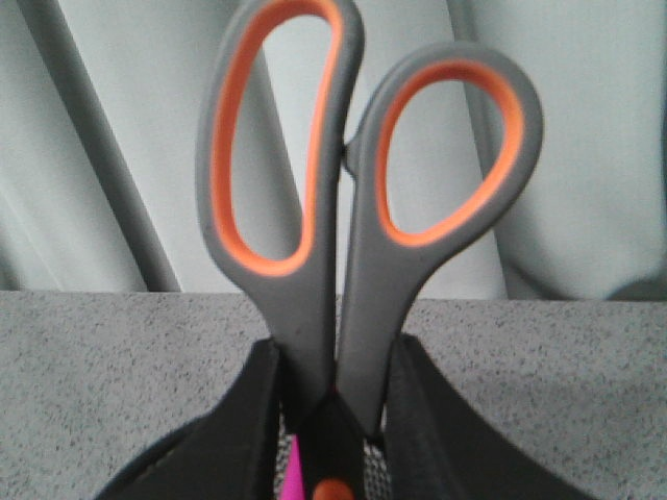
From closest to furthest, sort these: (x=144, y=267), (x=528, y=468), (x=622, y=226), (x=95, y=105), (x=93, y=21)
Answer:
(x=528, y=468) → (x=93, y=21) → (x=622, y=226) → (x=95, y=105) → (x=144, y=267)

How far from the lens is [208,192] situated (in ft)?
0.371

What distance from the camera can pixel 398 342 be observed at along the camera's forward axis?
0.351ft

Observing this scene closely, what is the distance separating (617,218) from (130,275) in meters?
0.367

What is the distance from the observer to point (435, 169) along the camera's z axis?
0.306 meters

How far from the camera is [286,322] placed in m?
0.110

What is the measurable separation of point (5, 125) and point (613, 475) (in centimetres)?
41.1

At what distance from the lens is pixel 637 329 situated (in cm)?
29.4

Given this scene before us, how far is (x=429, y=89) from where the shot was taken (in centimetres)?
28.6

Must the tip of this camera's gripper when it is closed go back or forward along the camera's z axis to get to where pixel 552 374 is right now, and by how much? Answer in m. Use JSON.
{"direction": "forward", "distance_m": 0.157}

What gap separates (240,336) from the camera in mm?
348

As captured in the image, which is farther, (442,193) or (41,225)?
(41,225)

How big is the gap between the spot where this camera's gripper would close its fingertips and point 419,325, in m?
0.218

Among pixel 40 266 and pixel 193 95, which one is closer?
pixel 193 95

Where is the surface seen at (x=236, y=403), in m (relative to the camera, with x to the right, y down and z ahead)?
(-0.017, 0.027, 0.085)

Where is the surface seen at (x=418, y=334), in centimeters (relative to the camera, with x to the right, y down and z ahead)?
(5.1, 6.0, 32.0)

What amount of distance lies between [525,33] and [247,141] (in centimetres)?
18.5

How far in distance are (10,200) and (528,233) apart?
1.247 feet

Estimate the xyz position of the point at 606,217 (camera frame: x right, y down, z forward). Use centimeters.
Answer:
(17.4, -1.4, 33.2)

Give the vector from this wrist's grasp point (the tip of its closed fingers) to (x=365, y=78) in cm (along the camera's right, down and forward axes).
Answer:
(1.5, -12.0, 16.2)

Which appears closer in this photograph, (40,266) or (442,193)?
(442,193)

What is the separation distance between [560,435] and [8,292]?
1.496 feet

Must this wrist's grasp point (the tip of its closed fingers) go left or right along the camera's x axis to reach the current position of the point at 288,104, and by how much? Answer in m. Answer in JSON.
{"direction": "left", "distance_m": 0.031}

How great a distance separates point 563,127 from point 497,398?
16.6 cm

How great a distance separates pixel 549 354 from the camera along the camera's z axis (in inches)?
11.32

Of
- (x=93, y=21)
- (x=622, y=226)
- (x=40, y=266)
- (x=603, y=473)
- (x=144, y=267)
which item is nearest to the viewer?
(x=603, y=473)

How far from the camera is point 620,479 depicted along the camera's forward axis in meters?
0.216
